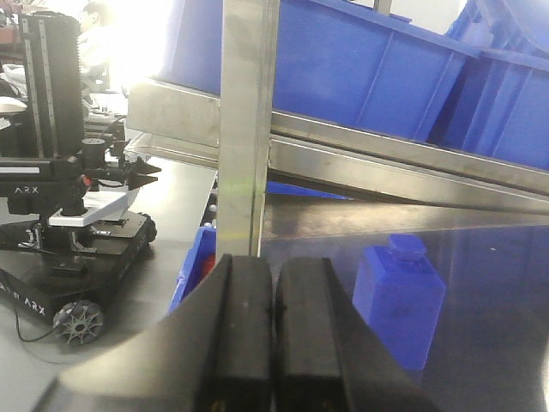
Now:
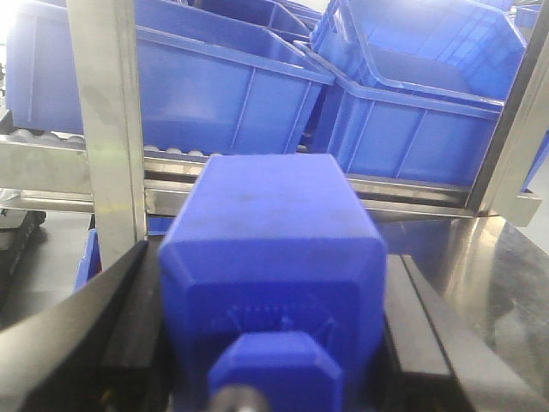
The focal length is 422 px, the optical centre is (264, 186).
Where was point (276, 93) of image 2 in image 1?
[413, 65]
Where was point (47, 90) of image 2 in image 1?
[190, 43]
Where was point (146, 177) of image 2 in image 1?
[271, 132]
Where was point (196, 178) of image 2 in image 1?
[321, 140]
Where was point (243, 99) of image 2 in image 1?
[376, 68]
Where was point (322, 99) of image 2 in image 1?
[463, 80]
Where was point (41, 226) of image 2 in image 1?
[151, 244]
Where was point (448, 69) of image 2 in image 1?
out of view
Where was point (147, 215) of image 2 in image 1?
[269, 169]
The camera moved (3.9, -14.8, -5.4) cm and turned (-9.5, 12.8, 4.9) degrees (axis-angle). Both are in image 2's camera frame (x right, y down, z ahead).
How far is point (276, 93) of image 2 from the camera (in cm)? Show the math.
Same point in image 1: (413, 65)
Lens distortion: small
Corrected for the turn = (413, 65) rotated by (9.5, -12.8, -4.9) degrees = (305, -16)
Shift in y = -16 - 93 = -109 px
Pixels from centre = -16 - 186 = -202 px
Depth = (focal length * move down - pixels from centre * move ahead) / shift = (422 * (-14.8) - (-202) * (-5.4)) / (-109) = (-6245.6 - 1090.8) / (-109) = -7336.4 / (-109) = 67.3 cm
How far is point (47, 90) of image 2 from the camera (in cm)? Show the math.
Same point in image 1: (190, 43)
Lens distortion: small
Corrected for the turn = (190, 43) rotated by (9.5, -12.8, -4.9) degrees = (59, -43)
Shift in y = -43 - 90 = -133 px
Pixels from centre = -43 - 186 = -229 px
Depth = (focal length * move down - pixels from centre * move ahead) / shift = (422 * (-14.8) - (-229) * (-5.4)) / (-133) = (-6245.6 - 1236.6) / (-133) = -7482.2 / (-133) = 56.3 cm
